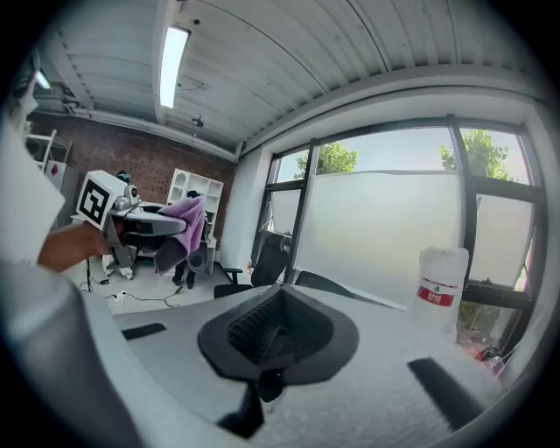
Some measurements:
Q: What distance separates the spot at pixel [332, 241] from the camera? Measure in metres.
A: 1.424 m
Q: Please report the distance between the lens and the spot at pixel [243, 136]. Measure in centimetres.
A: 238.5 cm
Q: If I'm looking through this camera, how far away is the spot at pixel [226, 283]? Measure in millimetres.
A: 2169 mm
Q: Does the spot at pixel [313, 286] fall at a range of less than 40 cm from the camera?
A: No
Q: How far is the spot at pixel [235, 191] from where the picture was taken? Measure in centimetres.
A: 275.9 cm
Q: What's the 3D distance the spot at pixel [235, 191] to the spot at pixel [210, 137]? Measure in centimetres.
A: 134.5 cm
